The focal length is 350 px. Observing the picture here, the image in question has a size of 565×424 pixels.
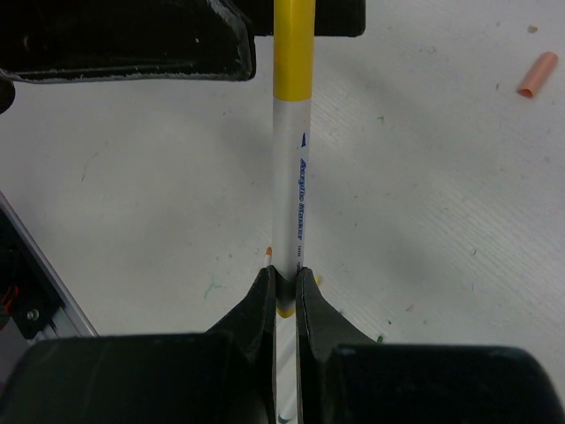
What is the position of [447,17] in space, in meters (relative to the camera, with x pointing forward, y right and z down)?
(0.282, 0.130, -0.165)

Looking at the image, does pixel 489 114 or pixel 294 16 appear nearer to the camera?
pixel 294 16

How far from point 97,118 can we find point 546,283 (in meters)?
0.486

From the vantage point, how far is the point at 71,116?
1.449 feet

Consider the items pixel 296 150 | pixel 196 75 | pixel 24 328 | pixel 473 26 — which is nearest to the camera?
pixel 196 75

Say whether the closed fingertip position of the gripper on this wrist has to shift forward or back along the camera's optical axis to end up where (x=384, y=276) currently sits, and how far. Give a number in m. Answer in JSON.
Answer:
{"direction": "forward", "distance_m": 0.138}

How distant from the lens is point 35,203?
454 mm

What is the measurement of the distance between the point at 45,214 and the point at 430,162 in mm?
463

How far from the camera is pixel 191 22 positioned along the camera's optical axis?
0.078 metres

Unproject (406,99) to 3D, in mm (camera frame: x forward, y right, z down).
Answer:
(290, 98, -99)

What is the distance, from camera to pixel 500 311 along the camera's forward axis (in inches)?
10.02

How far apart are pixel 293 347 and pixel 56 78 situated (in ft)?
0.890

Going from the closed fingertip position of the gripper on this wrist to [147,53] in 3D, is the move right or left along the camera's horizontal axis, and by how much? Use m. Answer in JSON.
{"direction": "left", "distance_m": 0.034}

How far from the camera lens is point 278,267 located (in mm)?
136

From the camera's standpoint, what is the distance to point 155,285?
0.372 meters

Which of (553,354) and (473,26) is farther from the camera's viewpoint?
(473,26)

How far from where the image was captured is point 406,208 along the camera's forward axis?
284 millimetres

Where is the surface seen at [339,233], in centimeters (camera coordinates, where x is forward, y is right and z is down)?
(30.3, 4.3, 1.4)

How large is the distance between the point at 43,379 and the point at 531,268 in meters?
0.295

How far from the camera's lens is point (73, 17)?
0.304ft

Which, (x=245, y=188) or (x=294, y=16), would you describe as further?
(x=245, y=188)

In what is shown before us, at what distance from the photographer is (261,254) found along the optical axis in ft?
1.079

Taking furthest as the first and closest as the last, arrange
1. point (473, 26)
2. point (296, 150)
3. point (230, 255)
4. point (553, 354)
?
point (230, 255), point (473, 26), point (553, 354), point (296, 150)

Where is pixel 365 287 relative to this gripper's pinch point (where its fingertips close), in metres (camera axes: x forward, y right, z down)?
(0.142, 0.065, 0.041)

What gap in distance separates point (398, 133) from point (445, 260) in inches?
4.32

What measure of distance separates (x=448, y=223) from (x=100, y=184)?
1.254 feet

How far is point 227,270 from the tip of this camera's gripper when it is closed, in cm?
20.4
